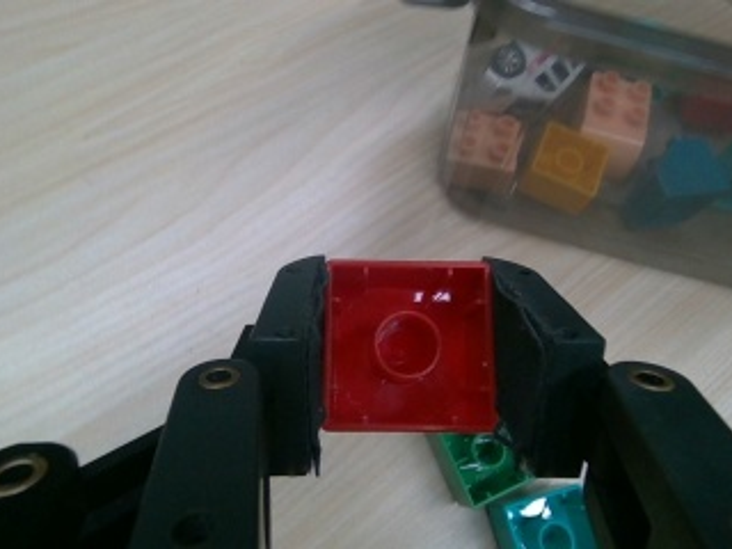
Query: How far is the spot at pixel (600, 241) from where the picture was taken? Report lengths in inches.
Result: Estimated at 9.3 inches.
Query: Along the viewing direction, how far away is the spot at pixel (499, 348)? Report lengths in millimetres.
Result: It's about 91 millimetres away.
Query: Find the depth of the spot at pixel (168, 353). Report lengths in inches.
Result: Approximately 8.4 inches.
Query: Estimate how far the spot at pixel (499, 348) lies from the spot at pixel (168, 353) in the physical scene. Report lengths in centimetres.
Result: Approximately 16.6 centimetres.
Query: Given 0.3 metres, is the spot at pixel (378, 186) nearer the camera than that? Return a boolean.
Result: True
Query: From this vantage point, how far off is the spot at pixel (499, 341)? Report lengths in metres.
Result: I'd estimate 0.092 metres.
